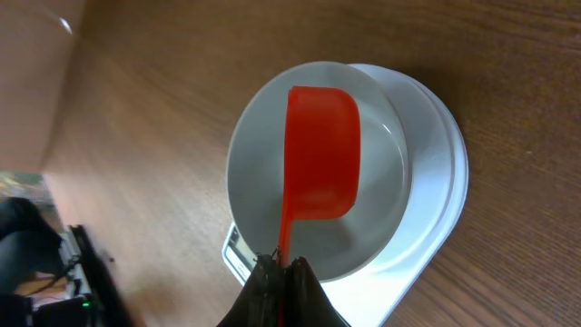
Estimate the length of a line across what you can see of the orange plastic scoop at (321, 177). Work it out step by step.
True span ≈ 2.6 cm
Opposite edges: (284, 175), (358, 179)
Span in pixels = √((358 − 284)² + (179 − 175)²) = 74 px
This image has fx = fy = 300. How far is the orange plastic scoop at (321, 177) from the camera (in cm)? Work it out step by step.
Distance = focal length × true span / span in pixels = 300 × 2.6 / 74 = 10.5 cm
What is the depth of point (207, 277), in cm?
33.1
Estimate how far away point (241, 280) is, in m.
0.28
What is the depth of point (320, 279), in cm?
14.8
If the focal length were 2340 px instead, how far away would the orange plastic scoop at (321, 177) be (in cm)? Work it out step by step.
Distance = focal length × true span / span in pixels = 2340 × 2.6 / 74 = 82.2 cm
